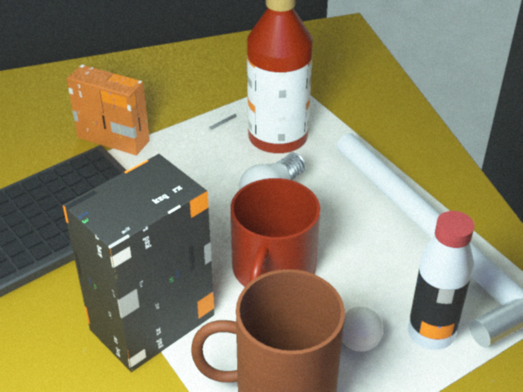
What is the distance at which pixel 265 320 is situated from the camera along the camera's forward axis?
0.71 metres

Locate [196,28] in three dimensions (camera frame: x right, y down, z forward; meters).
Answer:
(-0.100, -0.258, 1.296)

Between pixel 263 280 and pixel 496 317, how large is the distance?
0.23 m

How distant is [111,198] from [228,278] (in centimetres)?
18.9

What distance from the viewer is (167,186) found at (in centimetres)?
67.8

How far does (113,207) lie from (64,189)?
24.8 cm

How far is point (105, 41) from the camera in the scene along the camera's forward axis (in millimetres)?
1263

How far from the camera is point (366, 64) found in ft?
3.58

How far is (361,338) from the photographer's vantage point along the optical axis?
727 mm

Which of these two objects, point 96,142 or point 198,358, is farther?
point 96,142

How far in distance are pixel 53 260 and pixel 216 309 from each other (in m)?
0.17

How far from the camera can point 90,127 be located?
0.95 m

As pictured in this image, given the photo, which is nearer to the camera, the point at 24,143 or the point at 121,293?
the point at 121,293

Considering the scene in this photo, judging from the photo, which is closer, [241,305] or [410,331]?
[241,305]

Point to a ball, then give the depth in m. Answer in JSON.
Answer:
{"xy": [362, 328], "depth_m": 0.726}

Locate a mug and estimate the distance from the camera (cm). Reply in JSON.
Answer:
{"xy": [282, 325], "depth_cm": 71.7}

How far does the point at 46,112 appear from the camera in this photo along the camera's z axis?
1.01 meters

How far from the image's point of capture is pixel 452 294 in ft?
2.31

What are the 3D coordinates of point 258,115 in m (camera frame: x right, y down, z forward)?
(-0.003, -0.089, 0.929)
